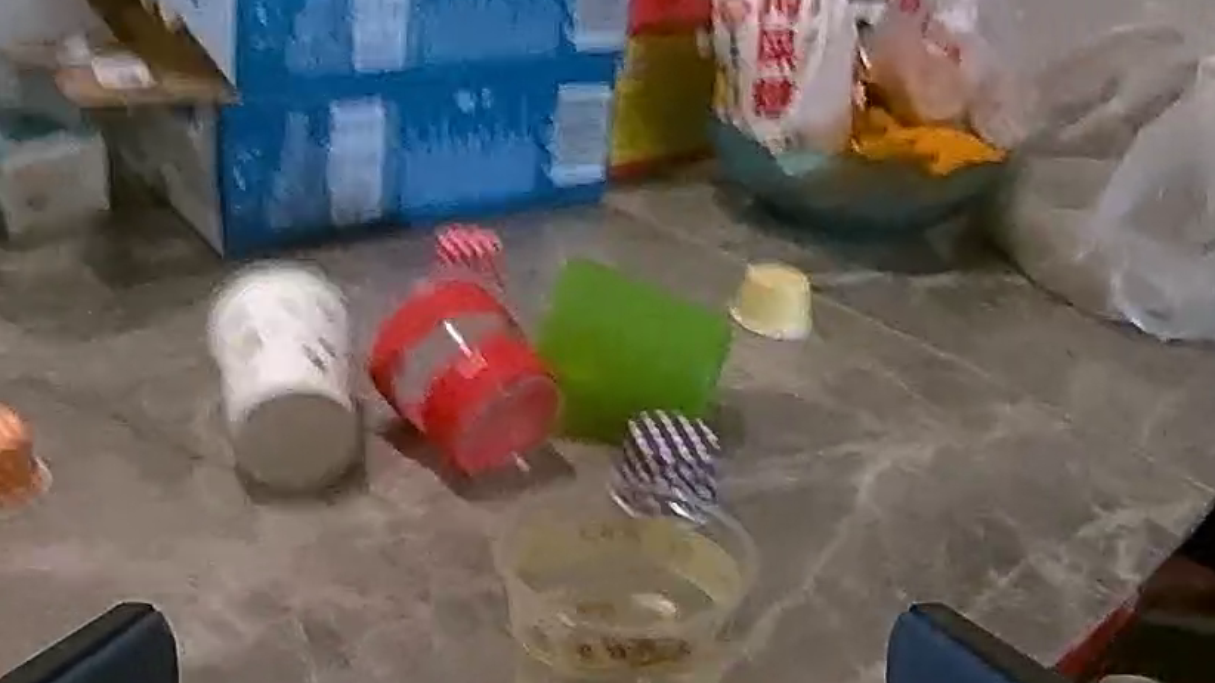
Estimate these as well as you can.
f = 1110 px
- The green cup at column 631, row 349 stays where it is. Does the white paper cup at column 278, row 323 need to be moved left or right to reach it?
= right
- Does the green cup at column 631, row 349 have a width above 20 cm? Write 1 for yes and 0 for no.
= 0
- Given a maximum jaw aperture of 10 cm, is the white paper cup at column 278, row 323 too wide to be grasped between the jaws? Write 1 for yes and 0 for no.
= 0
